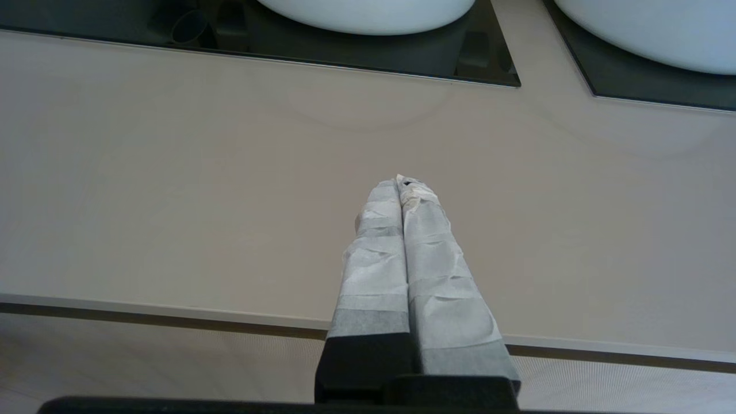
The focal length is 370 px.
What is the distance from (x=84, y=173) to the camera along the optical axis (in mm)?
289

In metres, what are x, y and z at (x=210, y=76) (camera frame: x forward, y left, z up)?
(0.371, 0.161, 0.133)

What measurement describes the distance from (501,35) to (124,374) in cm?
50.7

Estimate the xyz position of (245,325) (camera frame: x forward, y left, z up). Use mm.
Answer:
(232, 78, -73)

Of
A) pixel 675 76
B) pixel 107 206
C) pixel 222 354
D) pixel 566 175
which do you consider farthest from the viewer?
pixel 675 76

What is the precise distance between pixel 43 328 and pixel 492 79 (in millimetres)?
435

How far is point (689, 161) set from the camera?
35.0 cm

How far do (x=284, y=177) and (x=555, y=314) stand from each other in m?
0.225

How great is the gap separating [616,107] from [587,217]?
169 mm

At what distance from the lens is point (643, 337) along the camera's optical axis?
245 mm

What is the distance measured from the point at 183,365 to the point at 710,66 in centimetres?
60.7

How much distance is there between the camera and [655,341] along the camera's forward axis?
0.244 m

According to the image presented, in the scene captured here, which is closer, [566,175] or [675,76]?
[566,175]

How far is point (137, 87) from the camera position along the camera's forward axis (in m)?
0.354

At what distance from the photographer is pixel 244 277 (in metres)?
0.248

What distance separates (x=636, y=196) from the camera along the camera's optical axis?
0.319 meters

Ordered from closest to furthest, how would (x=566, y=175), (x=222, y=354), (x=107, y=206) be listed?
(x=222, y=354) → (x=107, y=206) → (x=566, y=175)

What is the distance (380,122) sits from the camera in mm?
350

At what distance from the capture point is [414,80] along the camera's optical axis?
392 millimetres

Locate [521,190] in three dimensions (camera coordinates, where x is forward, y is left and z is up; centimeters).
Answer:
(31.3, -12.9, 1.5)

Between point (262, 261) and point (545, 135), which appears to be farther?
point (545, 135)

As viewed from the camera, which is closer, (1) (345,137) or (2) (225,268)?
(2) (225,268)

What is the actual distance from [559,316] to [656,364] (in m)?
0.067
